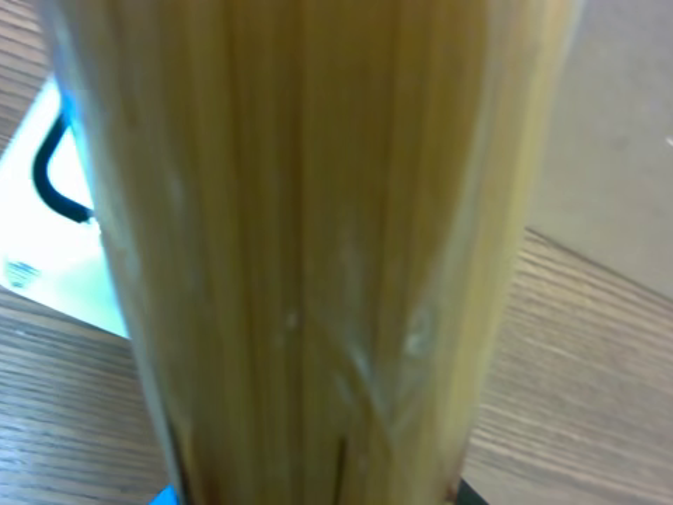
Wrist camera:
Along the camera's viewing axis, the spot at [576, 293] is 36.1cm out.
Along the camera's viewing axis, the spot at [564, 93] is 23.8cm out.
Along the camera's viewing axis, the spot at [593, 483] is 32.4cm out.
